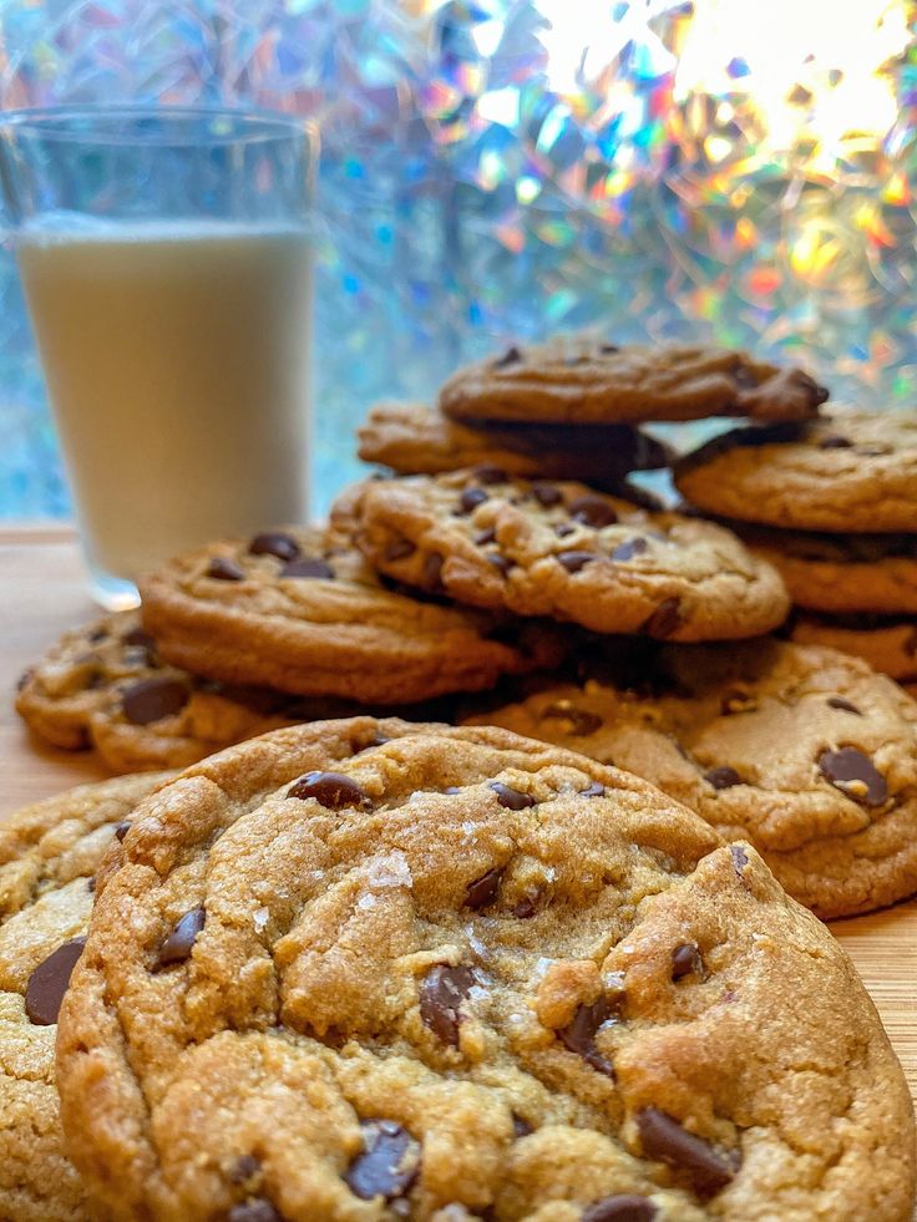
Give me the width of the milk, please. Give it in millimetres. Number only.
Answer: 71
What is the true length of the chocolate chip cookie at (567,557), not its size in pixels (millimetres)? Number only.
Answer: 82
Which is the closer of the two, the chocolate chip cookie at (567,557) or the milk?
Answer: chocolate chip cookie
